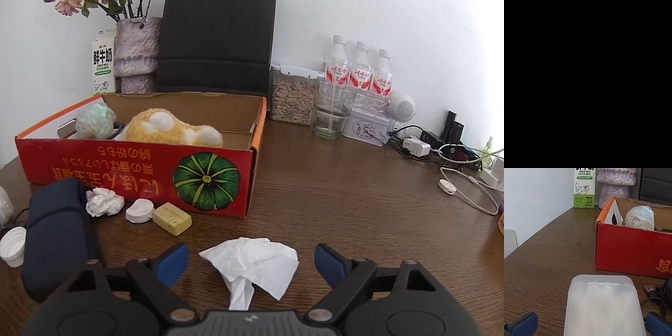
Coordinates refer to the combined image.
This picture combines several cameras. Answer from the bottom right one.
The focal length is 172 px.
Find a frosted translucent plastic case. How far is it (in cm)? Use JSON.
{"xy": [604, 317], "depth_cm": 12.5}
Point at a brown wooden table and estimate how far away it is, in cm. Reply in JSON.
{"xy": [548, 260], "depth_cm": 26.2}
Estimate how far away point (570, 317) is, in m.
0.124
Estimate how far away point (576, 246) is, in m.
0.305
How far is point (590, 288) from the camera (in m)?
0.148
